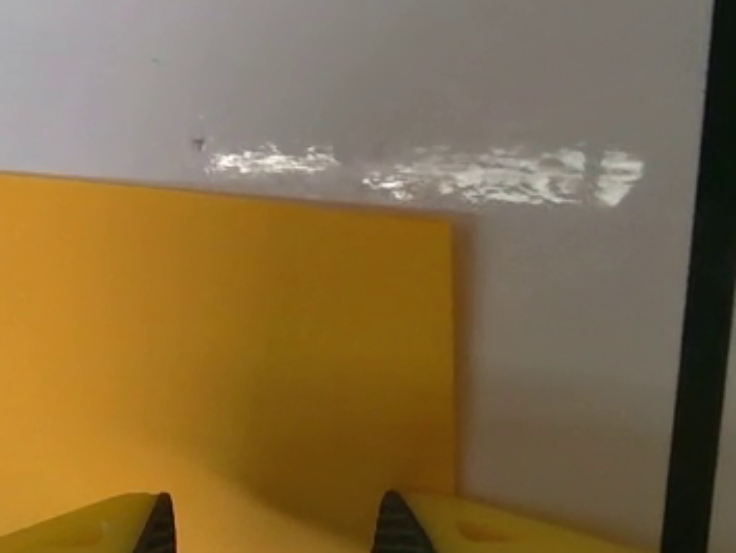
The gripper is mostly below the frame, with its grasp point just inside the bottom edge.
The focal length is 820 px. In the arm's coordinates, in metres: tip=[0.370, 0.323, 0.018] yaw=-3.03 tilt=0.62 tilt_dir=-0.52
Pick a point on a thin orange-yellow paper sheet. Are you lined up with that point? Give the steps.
Thin orange-yellow paper sheet: pixel (92, 339)
Going straight down, the gripper lands at: (306, 512)
Error right in the image ≈ -0.032 m
Error up in the image ≈ 0.018 m
Image right, in the arm's axes = (cos(yaw), sin(yaw)) = (cos(-3.03), sin(-3.03)) = (-0.994, -0.111)
Image up, in the arm's axes = (-sin(yaw), cos(yaw)) = (0.111, -0.994)
Move = error right * image right + error up * image up = -0.032 * (-0.994, -0.111) + 0.018 * (0.111, -0.994) = (0.034, -0.014) m
New position = tip + move = (0.370, 0.323) + (0.034, -0.014) = (0.404, 0.309) m
Distance to move = sqrt(0.034^2 + (-0.014)^2) = 0.037 m
Lined up (within 0.02 m)? 0.037 >= 0.02, so no
